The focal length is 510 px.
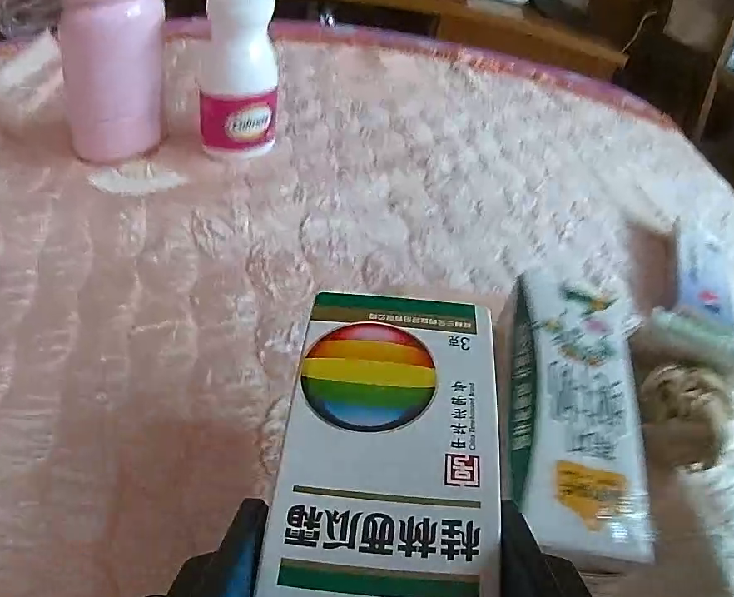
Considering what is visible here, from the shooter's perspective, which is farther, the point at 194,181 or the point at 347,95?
the point at 347,95

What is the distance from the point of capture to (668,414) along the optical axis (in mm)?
180

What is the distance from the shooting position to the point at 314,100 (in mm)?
398

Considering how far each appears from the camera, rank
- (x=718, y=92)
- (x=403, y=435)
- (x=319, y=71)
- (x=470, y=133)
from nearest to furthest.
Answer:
(x=403, y=435) → (x=470, y=133) → (x=319, y=71) → (x=718, y=92)

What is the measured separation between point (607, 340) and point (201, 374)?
16.0 centimetres

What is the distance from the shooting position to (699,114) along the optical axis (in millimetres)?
1105

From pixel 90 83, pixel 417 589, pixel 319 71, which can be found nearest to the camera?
pixel 417 589

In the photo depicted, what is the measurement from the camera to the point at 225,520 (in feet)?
0.494

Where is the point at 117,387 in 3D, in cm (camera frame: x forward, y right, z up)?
(18.1, -9.7, -3.1)

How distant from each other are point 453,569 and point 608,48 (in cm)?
151.7

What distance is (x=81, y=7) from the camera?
22.8 cm

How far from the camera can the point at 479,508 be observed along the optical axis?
0.100 metres

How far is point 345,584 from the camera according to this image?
8.8 cm

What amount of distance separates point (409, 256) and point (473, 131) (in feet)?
0.628

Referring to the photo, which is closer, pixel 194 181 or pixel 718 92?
pixel 194 181

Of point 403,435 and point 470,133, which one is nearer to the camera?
point 403,435

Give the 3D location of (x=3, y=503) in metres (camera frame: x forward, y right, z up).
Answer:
(0.138, -0.131, -0.065)

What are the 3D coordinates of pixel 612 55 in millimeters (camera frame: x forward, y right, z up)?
(1207, 663, 711)

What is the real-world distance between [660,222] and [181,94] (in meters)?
0.396

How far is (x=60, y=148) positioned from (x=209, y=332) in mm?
219

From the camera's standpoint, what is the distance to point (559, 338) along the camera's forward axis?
18.0 centimetres

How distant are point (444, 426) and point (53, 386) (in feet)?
0.513

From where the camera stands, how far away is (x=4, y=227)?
24.0 centimetres
